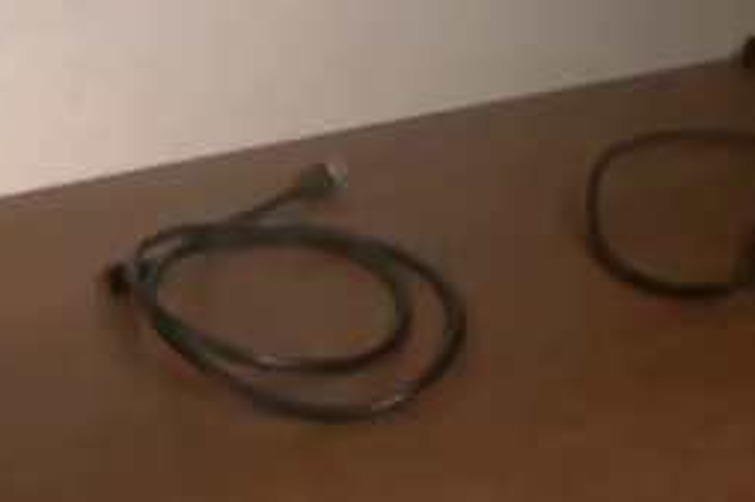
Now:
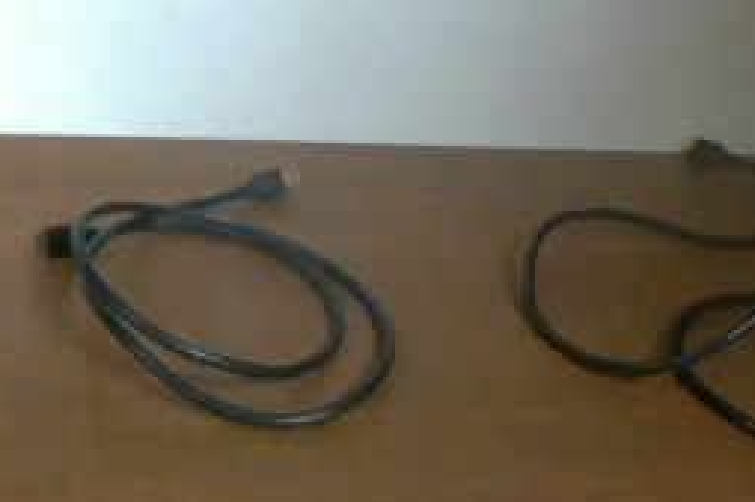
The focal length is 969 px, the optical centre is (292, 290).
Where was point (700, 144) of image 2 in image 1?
[752, 43]
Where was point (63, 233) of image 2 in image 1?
[120, 271]
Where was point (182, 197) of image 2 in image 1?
[233, 211]
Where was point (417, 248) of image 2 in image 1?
[474, 211]
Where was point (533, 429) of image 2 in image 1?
[620, 370]
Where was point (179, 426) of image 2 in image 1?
[264, 435]
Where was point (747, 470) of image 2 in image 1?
out of view
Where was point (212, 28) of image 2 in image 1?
[230, 39]
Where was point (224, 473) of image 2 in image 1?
[314, 474]
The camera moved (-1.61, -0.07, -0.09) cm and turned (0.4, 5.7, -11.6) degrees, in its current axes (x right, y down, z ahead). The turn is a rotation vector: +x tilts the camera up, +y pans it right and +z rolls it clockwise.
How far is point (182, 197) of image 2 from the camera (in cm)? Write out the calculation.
Same point in image 1: (233, 211)
Lens distortion: small
Without the rotation = (233, 211) rotated by (-0.4, -5.7, 11.6) degrees = (153, 197)
Parallax in x = 153 − 182 = -29 px
Pixels from centre = 153 − 292 = -139 px
Depth = (focal length × move right − pixels from centre × move ahead) ÷ parallax = (969 × (-1.61) − (-139) × (-0.09)) ÷ (-29) = (-1560.09 − 12.51) ÷ (-29) = -1572.6 ÷ (-29) = 54.2 cm
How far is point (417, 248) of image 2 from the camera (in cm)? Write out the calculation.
Same point in image 1: (474, 211)
Lens distortion: small
Without the rotation = (474, 211) rotated by (-0.4, -5.7, 11.6) degrees = (388, 247)
Parallax in x = 388 − 417 = -29 px
Pixels from centre = 388 − 292 = 96 px
Depth = (focal length × move right − pixels from centre × move ahead) ÷ parallax = (969 × (-1.61) − 96 × (-0.09)) ÷ (-29) = (-1560.09 − (-8.64)) ÷ (-29) = -1551.45 ÷ (-29) = 53.5 cm
